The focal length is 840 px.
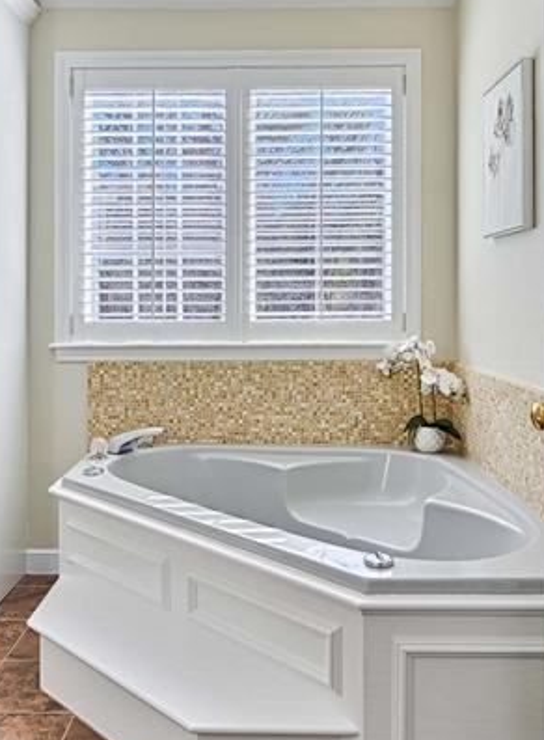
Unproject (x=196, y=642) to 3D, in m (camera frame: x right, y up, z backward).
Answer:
(-0.20, -0.70, -2.27)

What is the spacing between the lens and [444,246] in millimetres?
3531

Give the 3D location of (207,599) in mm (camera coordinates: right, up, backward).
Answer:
(-173, -593, -2270)

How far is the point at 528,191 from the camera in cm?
250

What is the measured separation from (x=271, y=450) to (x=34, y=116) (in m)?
1.70

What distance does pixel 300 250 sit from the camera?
11.5 ft

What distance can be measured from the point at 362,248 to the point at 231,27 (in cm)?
108

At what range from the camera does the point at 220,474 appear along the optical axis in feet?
10.8

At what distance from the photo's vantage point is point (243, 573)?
2.16 metres

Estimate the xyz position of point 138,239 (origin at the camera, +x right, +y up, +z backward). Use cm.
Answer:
(-56, 55, -348)

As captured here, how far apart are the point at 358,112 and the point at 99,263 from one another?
1256mm

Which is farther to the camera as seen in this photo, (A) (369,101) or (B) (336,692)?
(A) (369,101)

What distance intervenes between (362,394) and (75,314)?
4.07ft

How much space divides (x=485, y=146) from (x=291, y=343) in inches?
43.0

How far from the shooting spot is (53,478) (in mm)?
3558

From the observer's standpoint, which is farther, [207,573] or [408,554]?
[408,554]

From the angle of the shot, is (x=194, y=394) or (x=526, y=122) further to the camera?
(x=194, y=394)

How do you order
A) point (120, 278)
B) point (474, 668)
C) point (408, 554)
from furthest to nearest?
point (120, 278)
point (408, 554)
point (474, 668)

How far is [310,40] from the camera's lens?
3.43 metres

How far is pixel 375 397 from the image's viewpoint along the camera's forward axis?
3.51m

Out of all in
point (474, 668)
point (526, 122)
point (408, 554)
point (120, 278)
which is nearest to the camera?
point (474, 668)

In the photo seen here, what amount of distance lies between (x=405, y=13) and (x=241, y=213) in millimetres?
1069

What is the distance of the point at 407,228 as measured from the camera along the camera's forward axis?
139 inches
